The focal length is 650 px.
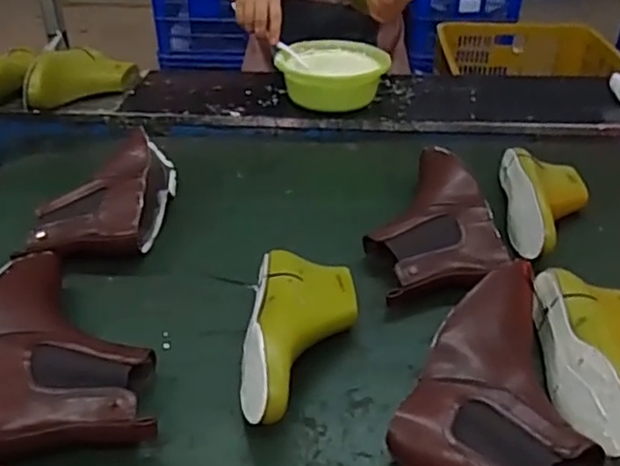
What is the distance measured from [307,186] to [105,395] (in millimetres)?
462

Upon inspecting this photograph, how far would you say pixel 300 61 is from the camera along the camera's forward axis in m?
1.109

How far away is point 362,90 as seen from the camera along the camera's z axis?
1100 mm

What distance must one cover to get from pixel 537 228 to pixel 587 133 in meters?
0.397

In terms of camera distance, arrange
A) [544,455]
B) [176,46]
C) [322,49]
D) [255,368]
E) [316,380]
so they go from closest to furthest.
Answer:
[544,455] → [255,368] → [316,380] → [322,49] → [176,46]

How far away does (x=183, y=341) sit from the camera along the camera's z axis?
0.713 meters

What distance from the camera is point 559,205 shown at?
867 millimetres

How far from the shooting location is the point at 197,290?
31.50 inches

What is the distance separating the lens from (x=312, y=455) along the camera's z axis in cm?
59.4

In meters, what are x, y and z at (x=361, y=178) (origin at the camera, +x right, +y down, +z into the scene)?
(0.076, -0.080, 0.962)

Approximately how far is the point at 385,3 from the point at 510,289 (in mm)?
694

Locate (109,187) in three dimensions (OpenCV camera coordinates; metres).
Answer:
(-0.263, -0.059, 0.849)

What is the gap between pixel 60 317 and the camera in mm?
672

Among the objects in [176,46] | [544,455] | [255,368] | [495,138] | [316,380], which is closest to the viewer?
[544,455]

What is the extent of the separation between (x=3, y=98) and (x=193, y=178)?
14.47 inches

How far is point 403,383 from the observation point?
65.7 cm

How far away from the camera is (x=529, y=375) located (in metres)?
0.634

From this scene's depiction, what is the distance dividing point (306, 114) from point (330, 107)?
0.044m

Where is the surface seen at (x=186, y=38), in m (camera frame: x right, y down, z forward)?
(-0.478, -0.754, 2.514)

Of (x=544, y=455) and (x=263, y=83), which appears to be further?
(x=263, y=83)

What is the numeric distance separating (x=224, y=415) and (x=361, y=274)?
26.0 centimetres

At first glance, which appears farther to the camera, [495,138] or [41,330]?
[495,138]

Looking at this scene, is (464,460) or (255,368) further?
(255,368)
